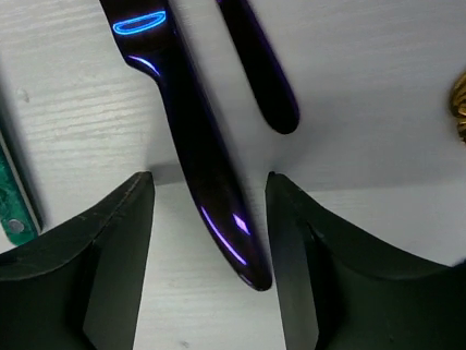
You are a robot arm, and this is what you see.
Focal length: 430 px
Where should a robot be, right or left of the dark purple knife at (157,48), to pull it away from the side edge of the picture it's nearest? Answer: right
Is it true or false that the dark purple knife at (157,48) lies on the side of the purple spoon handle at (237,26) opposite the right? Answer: true
